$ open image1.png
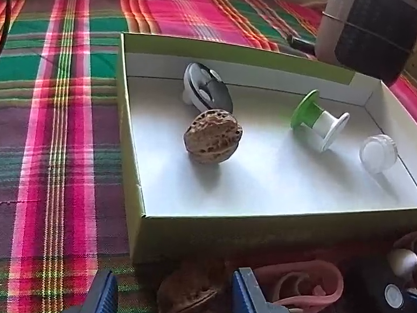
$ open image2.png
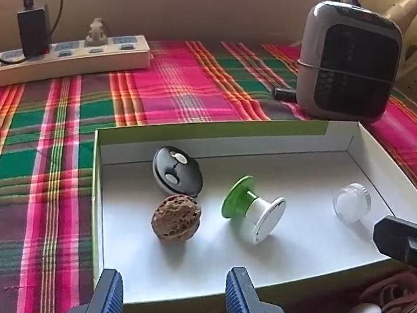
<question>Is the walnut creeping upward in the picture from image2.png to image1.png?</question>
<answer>Yes</answer>
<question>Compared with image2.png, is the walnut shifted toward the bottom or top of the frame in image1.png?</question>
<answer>Top</answer>
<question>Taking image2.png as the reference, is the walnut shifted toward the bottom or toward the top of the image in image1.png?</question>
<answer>Toward the top</answer>
